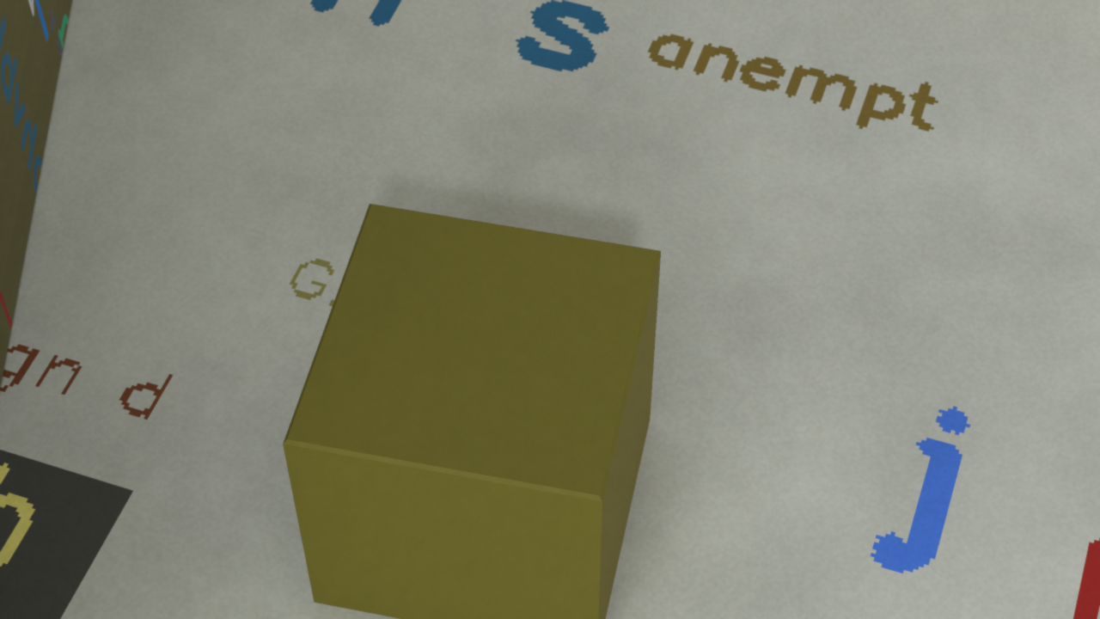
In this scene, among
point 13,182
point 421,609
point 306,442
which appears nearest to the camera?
point 306,442

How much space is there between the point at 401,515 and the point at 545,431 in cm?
2.5

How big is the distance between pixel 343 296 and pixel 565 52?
108mm

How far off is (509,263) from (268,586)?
64 mm

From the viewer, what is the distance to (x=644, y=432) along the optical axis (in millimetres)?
309

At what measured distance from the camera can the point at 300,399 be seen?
26.7cm

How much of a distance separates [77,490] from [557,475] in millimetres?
92

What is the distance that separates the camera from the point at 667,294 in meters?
0.33

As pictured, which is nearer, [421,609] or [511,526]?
[511,526]

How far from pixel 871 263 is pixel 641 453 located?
2.29 inches

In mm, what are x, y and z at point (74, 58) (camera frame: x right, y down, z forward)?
(-90, -47, 369)

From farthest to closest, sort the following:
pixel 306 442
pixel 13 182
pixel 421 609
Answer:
pixel 13 182, pixel 421 609, pixel 306 442

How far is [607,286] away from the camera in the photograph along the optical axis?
27.9cm

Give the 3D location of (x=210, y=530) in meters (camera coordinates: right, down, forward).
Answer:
(-0.053, 0.034, 0.305)

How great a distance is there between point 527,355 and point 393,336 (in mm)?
19

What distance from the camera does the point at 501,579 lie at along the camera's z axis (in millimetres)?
279

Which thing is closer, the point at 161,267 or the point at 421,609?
the point at 421,609

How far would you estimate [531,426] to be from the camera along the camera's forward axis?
26.4 centimetres

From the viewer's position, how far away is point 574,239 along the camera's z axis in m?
0.28

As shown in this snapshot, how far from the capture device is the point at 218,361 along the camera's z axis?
12.81 inches

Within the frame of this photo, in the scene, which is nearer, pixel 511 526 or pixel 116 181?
pixel 511 526

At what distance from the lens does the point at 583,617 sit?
282mm

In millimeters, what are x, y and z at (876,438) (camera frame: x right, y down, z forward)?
(53, 21, 315)
